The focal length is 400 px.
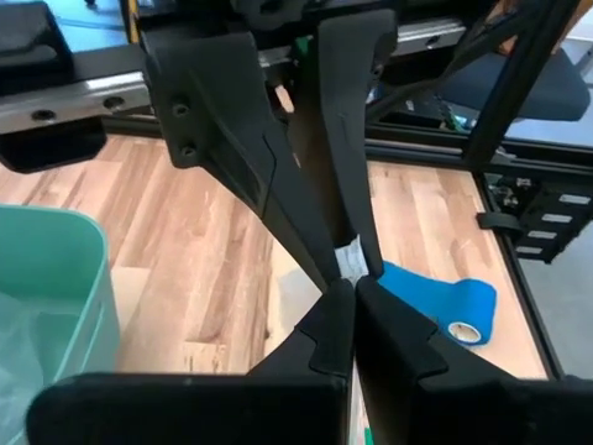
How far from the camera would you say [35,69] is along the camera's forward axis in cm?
11.4

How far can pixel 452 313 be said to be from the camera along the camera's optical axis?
393 millimetres

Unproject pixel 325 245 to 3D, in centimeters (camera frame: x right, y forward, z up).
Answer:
(0.9, 11.7, -0.7)

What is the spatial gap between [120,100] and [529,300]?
0.468 metres

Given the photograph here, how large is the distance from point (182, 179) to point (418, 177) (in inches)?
13.05

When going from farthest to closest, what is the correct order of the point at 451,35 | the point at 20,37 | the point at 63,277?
the point at 63,277, the point at 451,35, the point at 20,37

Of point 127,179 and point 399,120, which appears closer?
point 127,179

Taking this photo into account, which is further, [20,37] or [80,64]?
[80,64]

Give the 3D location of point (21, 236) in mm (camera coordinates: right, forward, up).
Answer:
(-228, 332, -12)

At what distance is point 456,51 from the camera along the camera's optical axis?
17.0cm

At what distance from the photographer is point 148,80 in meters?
0.118

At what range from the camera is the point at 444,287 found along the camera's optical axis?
1.404 ft

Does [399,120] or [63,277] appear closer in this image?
[63,277]

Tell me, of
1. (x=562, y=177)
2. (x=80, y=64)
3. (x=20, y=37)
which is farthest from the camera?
(x=562, y=177)

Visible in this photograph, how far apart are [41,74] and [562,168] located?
0.669m

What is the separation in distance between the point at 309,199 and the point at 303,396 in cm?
8.7

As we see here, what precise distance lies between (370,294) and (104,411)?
0.064 meters

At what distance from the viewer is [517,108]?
1.698 feet

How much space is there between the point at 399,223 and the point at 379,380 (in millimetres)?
456

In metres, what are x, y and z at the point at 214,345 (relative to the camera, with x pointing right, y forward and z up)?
(-0.078, 0.381, -0.117)

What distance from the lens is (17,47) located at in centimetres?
10.2

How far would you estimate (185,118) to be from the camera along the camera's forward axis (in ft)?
0.415

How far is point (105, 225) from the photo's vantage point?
0.468 metres
